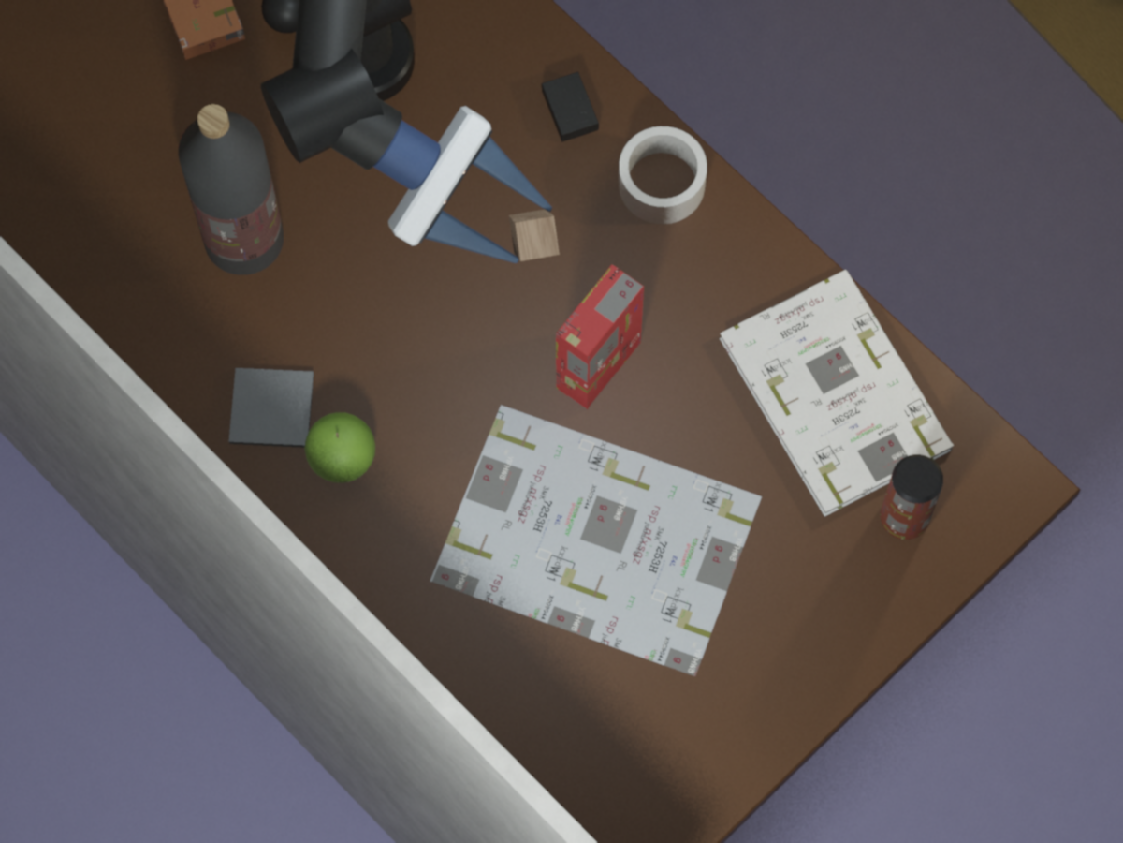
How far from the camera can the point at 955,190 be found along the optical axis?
443.6 centimetres

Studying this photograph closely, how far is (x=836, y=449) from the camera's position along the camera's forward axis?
129.69 inches

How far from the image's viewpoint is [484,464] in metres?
3.307

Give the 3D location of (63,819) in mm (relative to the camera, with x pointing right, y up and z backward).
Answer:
(-667, -532, -4139)

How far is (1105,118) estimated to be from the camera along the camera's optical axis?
4472mm

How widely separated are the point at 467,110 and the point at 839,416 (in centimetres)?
59.2

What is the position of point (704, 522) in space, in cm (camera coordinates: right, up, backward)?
(15.2, -10.7, -328.4)

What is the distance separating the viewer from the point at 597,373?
325.9cm

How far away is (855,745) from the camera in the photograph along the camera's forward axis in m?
4.169

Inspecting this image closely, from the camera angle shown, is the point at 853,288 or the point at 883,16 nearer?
the point at 853,288

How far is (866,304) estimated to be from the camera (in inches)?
131.82

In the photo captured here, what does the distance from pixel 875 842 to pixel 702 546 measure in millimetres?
989

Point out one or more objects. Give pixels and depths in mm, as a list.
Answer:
- bottle (231, 191): 3168 mm
- tile (270, 407): 3320 mm

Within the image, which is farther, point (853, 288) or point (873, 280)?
point (873, 280)

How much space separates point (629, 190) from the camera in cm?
335.9

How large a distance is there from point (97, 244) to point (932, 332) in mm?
1420

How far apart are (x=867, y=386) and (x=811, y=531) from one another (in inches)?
6.71

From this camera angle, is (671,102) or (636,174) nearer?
(636,174)
